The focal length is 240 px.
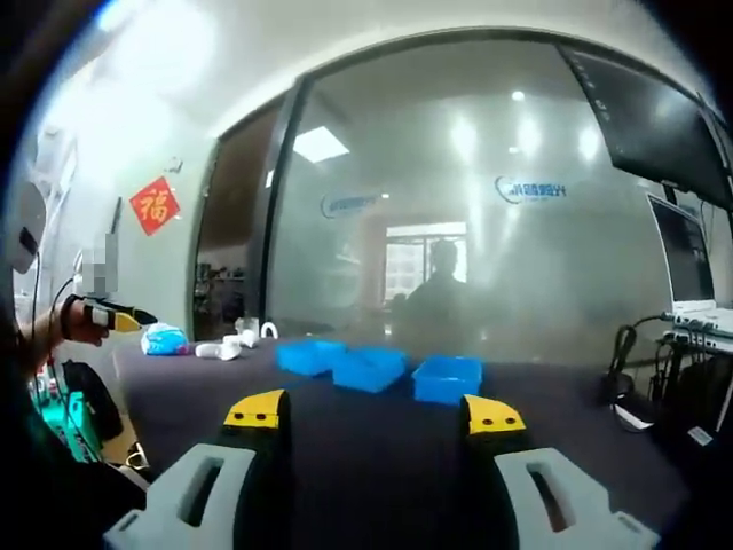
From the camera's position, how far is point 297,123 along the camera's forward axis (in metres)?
1.066

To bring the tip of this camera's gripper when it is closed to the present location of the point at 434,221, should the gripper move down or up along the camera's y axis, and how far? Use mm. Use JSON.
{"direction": "up", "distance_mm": 245}

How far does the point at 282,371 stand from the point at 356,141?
0.888m

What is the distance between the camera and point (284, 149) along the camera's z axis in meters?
1.048

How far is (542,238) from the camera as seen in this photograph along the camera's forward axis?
0.592 m

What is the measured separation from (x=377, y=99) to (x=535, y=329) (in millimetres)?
1096

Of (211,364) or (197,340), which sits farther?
(197,340)

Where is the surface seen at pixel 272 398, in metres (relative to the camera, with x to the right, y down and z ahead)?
(-0.047, 0.050, 0.089)

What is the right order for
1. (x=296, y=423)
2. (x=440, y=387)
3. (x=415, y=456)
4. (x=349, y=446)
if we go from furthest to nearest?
(x=440, y=387)
(x=296, y=423)
(x=349, y=446)
(x=415, y=456)

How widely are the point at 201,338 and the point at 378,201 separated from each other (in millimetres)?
1637

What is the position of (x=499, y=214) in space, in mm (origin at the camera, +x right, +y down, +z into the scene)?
(364, -203, 650)

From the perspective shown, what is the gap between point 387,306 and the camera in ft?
2.576

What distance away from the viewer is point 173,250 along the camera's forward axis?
1.273 m

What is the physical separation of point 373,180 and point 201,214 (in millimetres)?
1501

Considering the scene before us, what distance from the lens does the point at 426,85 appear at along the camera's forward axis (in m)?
0.767

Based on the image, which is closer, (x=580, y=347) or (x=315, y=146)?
(x=580, y=347)

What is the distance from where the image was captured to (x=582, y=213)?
530 mm

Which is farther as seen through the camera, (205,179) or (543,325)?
(205,179)

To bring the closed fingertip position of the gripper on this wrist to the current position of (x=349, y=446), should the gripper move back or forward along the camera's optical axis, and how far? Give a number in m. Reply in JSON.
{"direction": "forward", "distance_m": 0.118}

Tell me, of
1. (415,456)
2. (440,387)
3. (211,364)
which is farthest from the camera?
(211,364)

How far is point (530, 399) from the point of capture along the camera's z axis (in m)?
0.346

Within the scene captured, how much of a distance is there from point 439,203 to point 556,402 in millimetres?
643

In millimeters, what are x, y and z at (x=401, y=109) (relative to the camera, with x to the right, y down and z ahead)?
(90, -707, 808)

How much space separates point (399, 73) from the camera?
82.5 cm

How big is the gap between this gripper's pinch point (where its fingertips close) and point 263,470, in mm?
91

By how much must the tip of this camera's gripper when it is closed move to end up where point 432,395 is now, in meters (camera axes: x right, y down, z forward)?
(0.082, 0.145, 0.259)

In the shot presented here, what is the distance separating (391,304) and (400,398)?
1.304 feet
